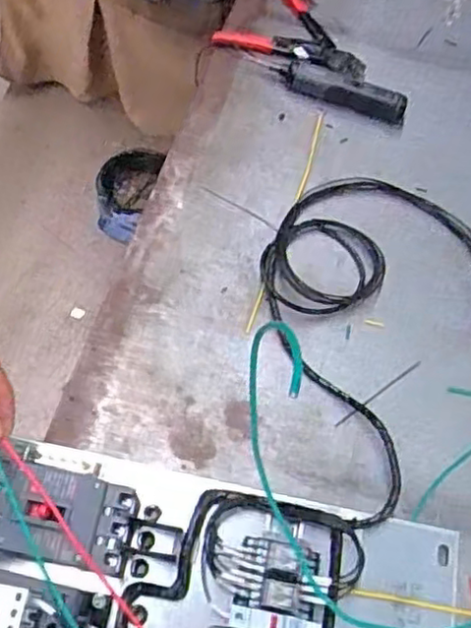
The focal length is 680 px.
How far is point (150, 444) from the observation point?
68.1 centimetres

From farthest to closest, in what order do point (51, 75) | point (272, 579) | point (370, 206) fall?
point (51, 75) → point (370, 206) → point (272, 579)

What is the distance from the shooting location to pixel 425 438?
715mm

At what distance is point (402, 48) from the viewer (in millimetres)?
928

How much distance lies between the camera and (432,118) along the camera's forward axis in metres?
0.876

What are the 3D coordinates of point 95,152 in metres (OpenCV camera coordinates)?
(-0.333, -0.386, 1.597)

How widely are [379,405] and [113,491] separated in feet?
0.972

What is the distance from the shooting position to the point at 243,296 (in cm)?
75.9

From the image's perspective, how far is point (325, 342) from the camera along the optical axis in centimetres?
73.8

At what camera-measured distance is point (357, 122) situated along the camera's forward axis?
865 millimetres

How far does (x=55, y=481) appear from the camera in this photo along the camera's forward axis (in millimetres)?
586

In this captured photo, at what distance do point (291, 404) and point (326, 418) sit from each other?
39 mm

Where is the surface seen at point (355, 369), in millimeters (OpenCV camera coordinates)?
(128, 59, 734)

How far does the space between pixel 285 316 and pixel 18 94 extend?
1.164 metres

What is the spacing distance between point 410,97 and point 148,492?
0.602 meters

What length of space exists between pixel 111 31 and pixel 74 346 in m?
0.638

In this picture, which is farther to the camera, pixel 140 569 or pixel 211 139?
pixel 211 139

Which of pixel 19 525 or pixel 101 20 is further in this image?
pixel 101 20

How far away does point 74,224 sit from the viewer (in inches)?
56.77

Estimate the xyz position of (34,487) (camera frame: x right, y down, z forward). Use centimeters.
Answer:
(-17.3, 14.9, 58.0)

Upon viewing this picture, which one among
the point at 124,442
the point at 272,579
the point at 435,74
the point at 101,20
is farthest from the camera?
the point at 101,20

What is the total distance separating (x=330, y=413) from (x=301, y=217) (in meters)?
0.235

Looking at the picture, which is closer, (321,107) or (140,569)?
(140,569)
